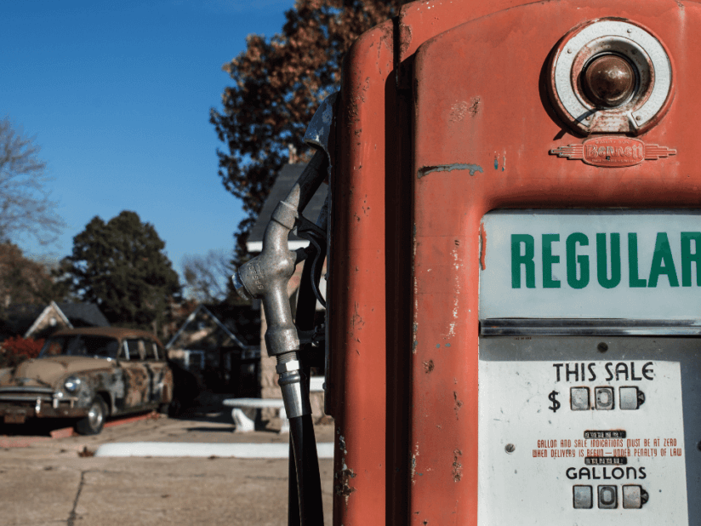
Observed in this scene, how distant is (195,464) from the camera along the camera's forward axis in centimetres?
724

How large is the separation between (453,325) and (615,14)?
738 mm

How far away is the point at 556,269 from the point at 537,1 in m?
0.59

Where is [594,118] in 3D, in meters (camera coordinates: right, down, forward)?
(0.51, -0.30, 1.53)

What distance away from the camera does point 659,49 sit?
151cm

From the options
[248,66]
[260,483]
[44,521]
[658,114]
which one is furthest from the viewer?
[248,66]

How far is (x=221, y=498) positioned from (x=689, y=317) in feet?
16.0

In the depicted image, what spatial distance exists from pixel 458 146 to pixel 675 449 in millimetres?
797

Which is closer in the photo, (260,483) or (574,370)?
(574,370)

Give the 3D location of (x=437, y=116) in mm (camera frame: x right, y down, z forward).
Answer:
(186, -312, 1563)

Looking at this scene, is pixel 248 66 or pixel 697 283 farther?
pixel 248 66

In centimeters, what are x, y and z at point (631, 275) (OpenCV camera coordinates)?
(61, 3, 157)

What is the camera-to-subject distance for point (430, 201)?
5.09ft

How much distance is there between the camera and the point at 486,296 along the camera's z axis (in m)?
1.57

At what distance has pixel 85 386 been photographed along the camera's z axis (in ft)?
33.0

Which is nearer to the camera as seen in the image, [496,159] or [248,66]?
[496,159]

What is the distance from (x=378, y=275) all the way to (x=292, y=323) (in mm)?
327

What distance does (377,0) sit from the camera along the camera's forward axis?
636 inches

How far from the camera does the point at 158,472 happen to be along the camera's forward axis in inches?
268

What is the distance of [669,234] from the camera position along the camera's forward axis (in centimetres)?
157

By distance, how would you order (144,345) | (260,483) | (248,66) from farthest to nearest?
(248,66) → (144,345) → (260,483)

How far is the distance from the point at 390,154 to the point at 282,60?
50.1ft

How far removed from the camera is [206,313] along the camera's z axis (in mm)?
24728
